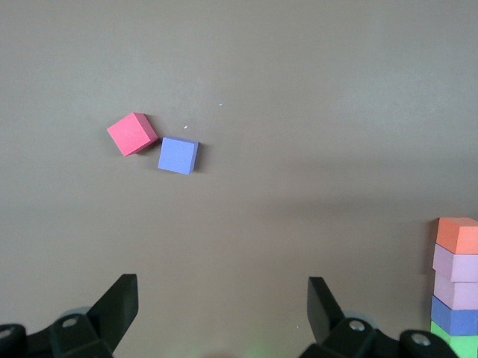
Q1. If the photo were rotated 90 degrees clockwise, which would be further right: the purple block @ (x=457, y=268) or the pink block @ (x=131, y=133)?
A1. the pink block

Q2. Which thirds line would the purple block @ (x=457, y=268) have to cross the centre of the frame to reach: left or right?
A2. left

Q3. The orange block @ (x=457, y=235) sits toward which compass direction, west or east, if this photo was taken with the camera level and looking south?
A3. west

